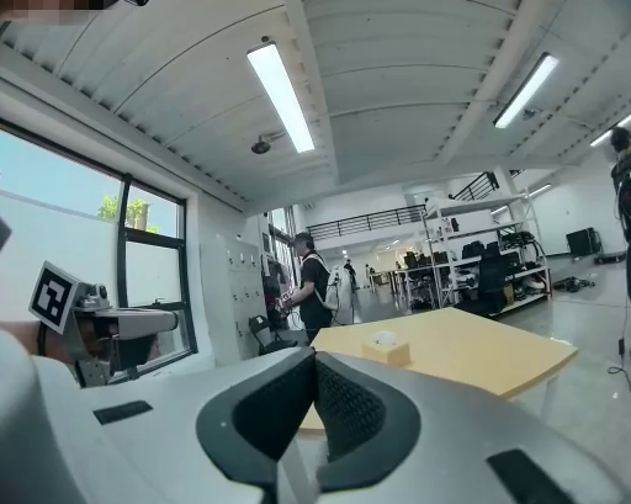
(1) Estimate how far from the lens the table at (483, 359) is. In feet, please. Tell me briefly.
Solution: Maybe 1.4 ft.
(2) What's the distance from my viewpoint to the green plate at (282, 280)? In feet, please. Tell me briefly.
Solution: I don't see any green plate in this image.
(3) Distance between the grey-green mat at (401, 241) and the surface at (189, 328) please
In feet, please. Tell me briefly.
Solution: No grey-green mat in view, so I can't say.
(4) Locate any box and estimate the distance from the camera (feet).
Solution: (387, 349), 1.9 ft
